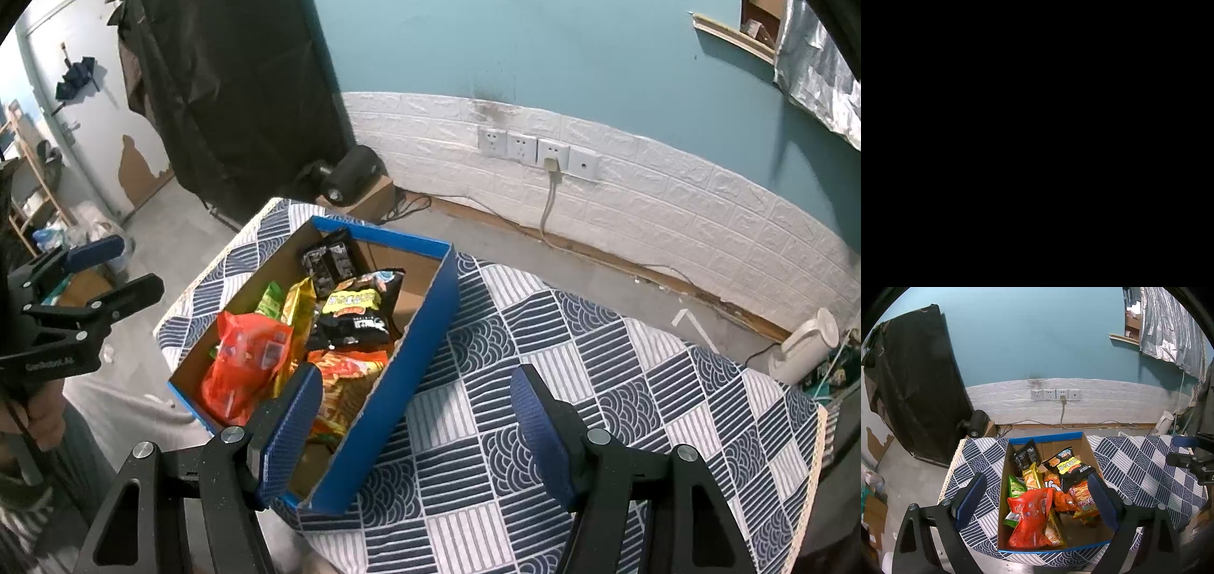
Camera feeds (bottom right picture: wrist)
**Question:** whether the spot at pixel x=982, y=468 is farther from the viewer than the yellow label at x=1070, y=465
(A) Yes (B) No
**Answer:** A

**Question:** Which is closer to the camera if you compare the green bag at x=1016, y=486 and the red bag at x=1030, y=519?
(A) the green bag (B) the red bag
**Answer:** B

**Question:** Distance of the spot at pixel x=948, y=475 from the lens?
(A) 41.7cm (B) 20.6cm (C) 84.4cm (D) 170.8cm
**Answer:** A

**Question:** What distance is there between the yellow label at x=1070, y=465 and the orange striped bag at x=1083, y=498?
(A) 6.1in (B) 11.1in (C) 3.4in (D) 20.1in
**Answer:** C

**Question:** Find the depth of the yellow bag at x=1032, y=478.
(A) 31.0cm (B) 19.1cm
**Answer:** A

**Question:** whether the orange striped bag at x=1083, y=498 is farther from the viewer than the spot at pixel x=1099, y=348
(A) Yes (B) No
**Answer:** B

